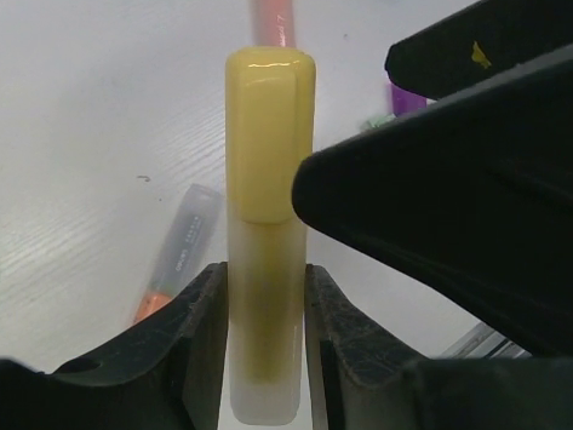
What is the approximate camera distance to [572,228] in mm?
69

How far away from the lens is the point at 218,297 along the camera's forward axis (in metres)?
0.121

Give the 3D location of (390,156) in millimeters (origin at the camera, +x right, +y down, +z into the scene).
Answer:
(16, -9, 75)

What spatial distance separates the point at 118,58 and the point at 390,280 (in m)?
0.239

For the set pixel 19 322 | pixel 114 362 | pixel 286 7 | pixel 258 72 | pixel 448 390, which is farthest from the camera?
pixel 286 7

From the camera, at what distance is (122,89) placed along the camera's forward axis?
0.996 feet

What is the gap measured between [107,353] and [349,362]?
4.1cm

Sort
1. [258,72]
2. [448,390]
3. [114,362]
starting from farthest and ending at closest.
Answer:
[258,72] → [114,362] → [448,390]

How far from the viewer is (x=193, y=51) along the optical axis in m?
0.317

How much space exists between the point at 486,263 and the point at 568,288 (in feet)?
0.042

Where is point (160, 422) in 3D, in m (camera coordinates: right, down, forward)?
(-0.018, 0.029, 0.067)

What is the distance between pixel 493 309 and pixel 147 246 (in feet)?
0.839

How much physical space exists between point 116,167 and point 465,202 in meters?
0.265

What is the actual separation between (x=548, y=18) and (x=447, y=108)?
0.318 ft

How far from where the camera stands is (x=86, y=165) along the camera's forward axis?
0.969 feet

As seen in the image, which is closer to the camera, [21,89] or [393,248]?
[393,248]

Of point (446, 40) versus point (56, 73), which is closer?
point (446, 40)

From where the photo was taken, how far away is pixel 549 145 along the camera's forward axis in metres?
0.064

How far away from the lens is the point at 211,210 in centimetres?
30.7

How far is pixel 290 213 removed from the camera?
12.9 centimetres

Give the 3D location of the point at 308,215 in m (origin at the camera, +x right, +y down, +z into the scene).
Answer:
(0.004, 0.000, 0.088)

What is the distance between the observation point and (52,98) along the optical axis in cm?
29.2

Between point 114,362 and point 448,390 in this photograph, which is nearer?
point 448,390
